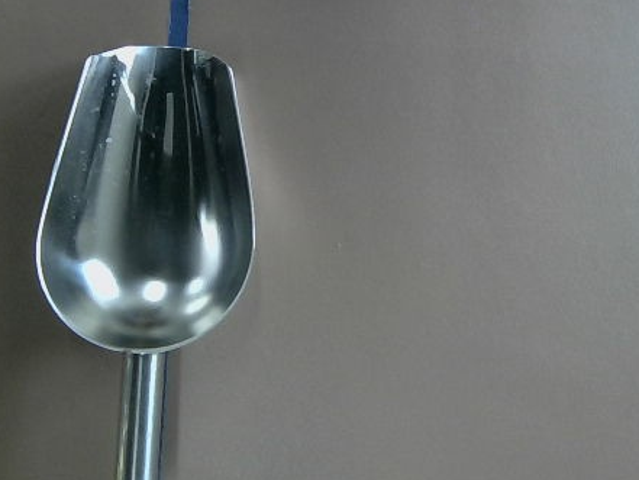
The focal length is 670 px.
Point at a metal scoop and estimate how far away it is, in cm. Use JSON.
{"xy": [144, 238], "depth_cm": 31.9}
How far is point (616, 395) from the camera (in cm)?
35.4
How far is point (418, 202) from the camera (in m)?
0.35
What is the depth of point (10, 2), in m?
0.35
